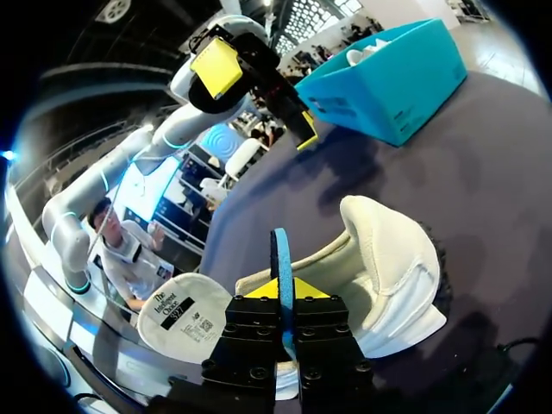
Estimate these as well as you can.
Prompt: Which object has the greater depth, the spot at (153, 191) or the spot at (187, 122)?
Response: The spot at (153, 191).

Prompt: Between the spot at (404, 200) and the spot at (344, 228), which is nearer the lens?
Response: The spot at (404, 200).

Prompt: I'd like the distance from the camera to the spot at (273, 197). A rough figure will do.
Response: About 44 cm.

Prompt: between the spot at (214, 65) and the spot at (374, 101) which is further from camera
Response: The spot at (374, 101).

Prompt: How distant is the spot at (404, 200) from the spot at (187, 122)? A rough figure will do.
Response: About 46 cm.

